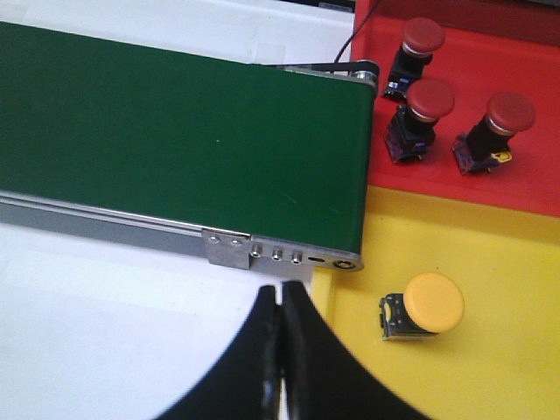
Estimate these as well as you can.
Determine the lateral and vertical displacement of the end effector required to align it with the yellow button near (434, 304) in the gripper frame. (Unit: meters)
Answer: To center the yellow button near (434, 304) on the tool axis, the gripper moves 0.094 m right and 0.085 m down.
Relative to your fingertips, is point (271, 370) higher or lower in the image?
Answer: In the image, point (271, 370) appears lower than the fingertips.
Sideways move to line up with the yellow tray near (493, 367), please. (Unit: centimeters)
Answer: That's 15.9 cm right.
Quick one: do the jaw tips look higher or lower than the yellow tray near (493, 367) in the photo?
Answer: In the photo, the jaw tips appear higher than the yellow tray near (493, 367).
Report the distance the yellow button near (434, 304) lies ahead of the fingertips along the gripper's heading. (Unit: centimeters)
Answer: Looks like 13.3 cm.
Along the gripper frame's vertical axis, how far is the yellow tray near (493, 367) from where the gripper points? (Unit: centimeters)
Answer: The gripper's vertical error to the yellow tray near (493, 367), expressed in its own frame, is 16.3 cm down.
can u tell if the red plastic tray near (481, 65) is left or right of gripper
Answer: Right, no doubt.
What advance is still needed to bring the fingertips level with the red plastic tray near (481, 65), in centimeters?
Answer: 38.9 cm or so.
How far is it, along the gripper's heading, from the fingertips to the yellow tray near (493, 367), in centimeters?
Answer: The yellow tray near (493, 367): 16.6 cm.
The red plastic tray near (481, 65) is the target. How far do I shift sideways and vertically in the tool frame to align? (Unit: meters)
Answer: Move the gripper 0.213 m right and 0.043 m up.
